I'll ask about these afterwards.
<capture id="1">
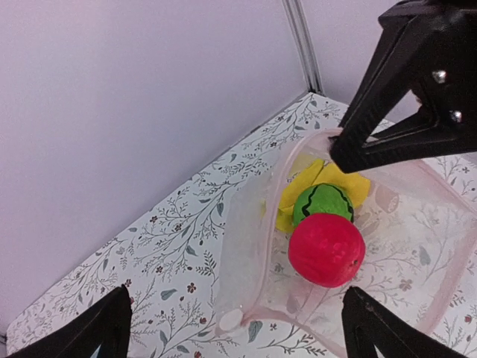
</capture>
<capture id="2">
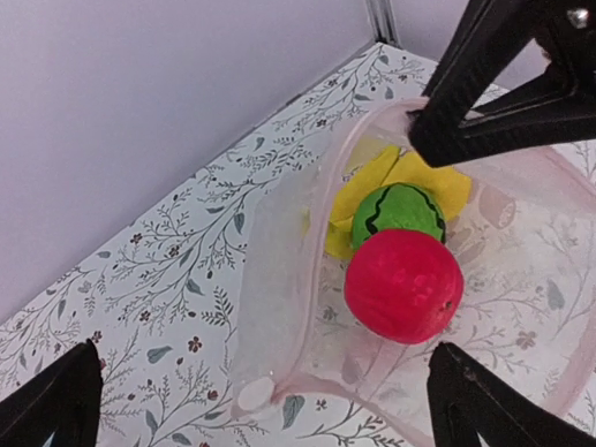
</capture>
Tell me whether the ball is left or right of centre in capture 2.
right
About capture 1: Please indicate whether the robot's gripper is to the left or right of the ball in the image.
left
